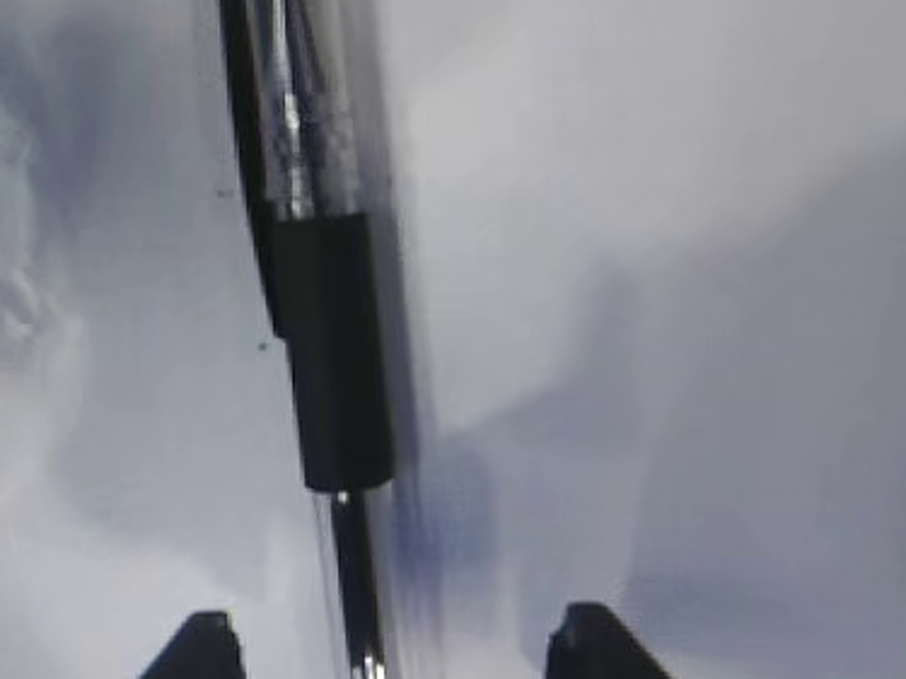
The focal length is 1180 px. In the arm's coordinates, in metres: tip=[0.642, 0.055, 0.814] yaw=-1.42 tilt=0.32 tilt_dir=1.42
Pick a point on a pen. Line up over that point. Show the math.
Pen: at (332, 344)
Going straight down, the gripper lands at: (428, 561)
Offset right in the image: about -0.009 m
Offset up in the image: about 0.028 m
Image right, in the arm's axes = (cos(yaw), sin(yaw)) = (cos(-1.42), sin(-1.42)) = (0.150, -0.989)
Image up, in the arm's axes = (-sin(yaw), cos(yaw)) = (0.989, 0.150)
Move = offset right * image right + offset up * image up = -0.009 * (0.150, -0.989) + 0.028 * (0.989, 0.150) = (0.026, 0.013) m
New position = tip + move = (0.642, 0.055) + (0.026, 0.013) = (0.668, 0.068) m
Length of the move = sqrt(0.026^2 + 0.013^2) = 0.029 m
Lined up to begin with (within 0.02 m)? 0.029 >= 0.02, so no
